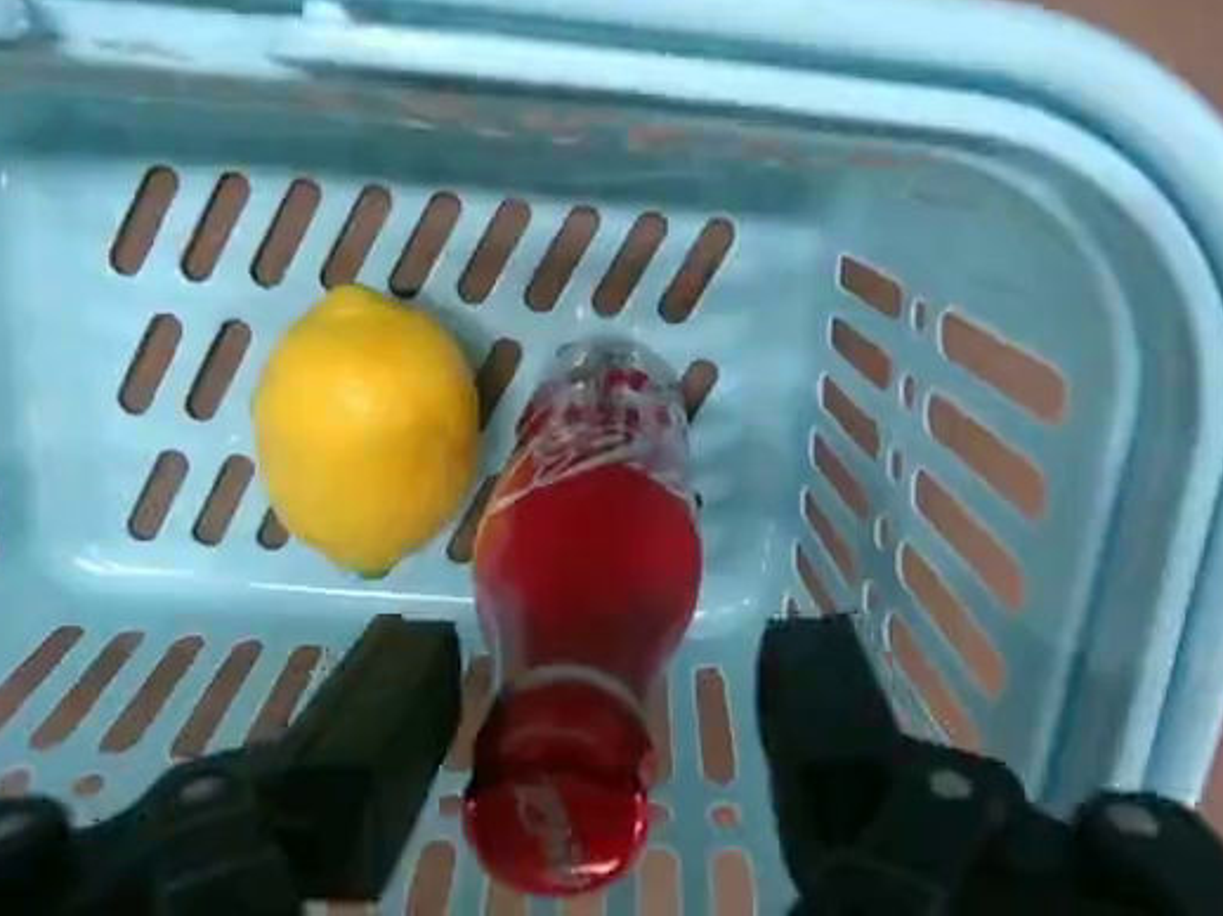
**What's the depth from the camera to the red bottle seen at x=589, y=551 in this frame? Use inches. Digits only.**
7.1

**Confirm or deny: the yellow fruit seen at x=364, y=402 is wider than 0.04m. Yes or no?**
Yes

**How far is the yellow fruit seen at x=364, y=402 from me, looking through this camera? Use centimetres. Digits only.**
25.0

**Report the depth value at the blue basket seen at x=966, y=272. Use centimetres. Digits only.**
18.9

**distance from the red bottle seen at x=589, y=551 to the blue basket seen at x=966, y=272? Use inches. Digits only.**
3.8

